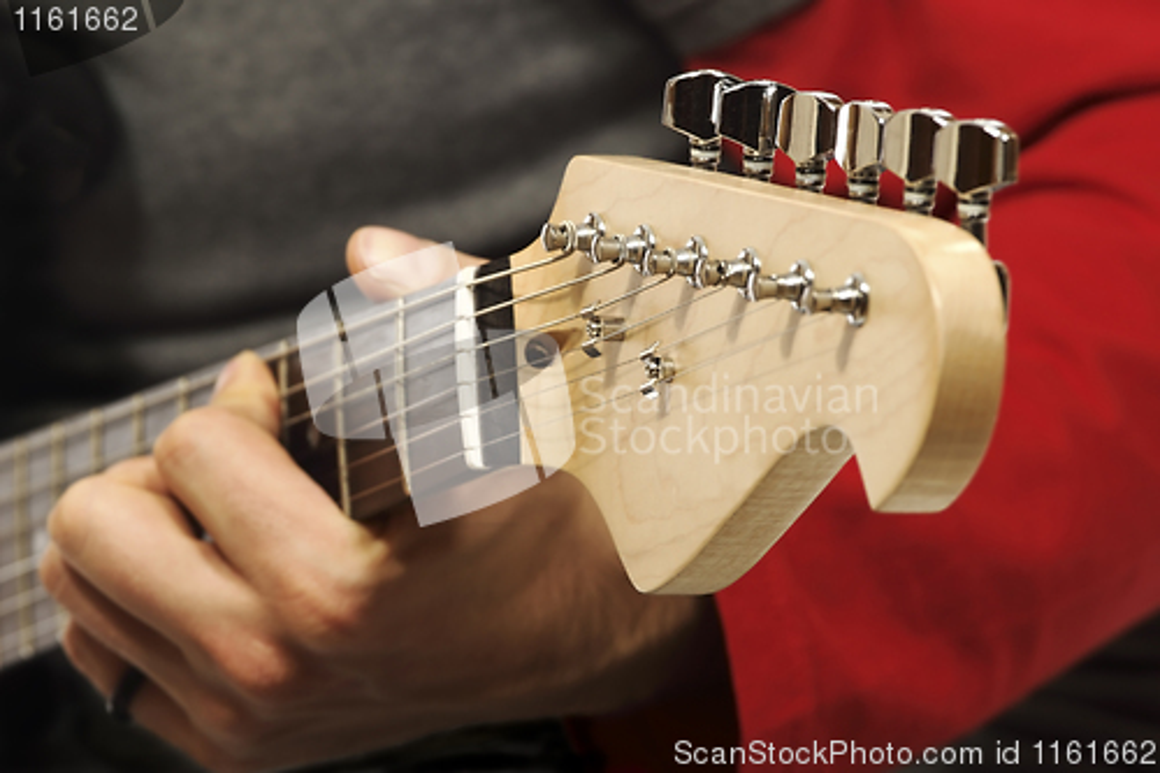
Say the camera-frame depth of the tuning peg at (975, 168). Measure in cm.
roughly 34.0 centimetres

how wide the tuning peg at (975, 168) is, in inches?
roughly 0.7 inches

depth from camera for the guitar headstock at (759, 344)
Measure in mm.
roughly 379 millimetres

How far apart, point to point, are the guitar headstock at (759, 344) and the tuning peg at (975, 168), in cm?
roughly 6.9 centimetres

